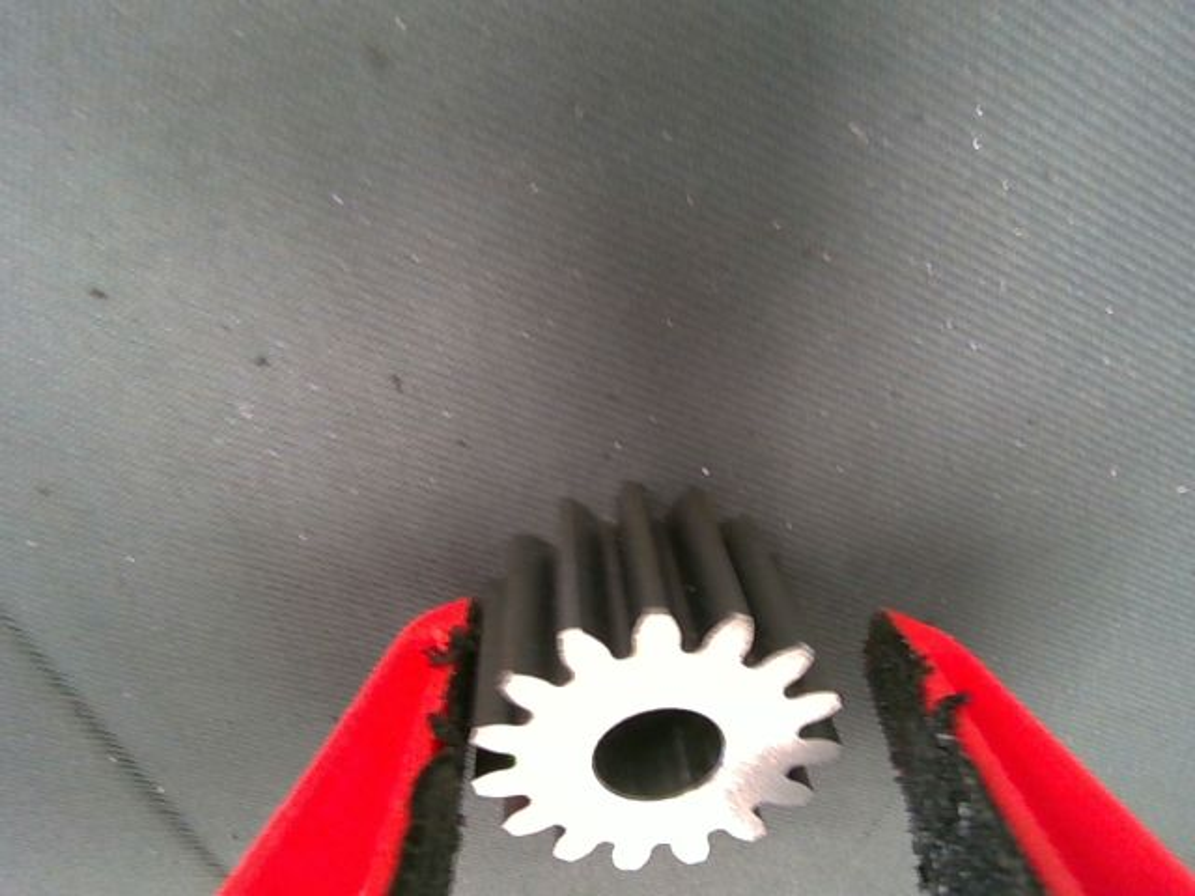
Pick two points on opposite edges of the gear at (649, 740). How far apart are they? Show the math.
Physical size ≈ 4.1 cm
Edge pixels: (473, 740), (831, 740)
Size in the image = 831 - 473 = 358 px
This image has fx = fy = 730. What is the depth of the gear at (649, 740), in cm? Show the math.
Depth = focal length · physical size / size in the image = 730 · 4.1 / 358 = 8.4 cm
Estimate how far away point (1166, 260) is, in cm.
8.5
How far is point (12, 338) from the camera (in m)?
0.077
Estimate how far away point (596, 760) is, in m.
0.084
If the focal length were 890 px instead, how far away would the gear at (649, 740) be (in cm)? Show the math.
Depth = focal length · physical size / size in the image = 890 · 4.1 / 358 = 10.2 cm
